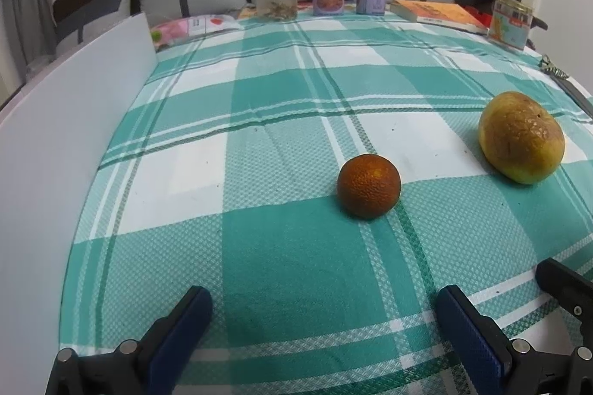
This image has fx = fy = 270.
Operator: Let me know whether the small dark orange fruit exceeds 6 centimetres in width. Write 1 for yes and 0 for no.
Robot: 0
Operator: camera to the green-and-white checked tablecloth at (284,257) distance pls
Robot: approximately 12.1 centimetres
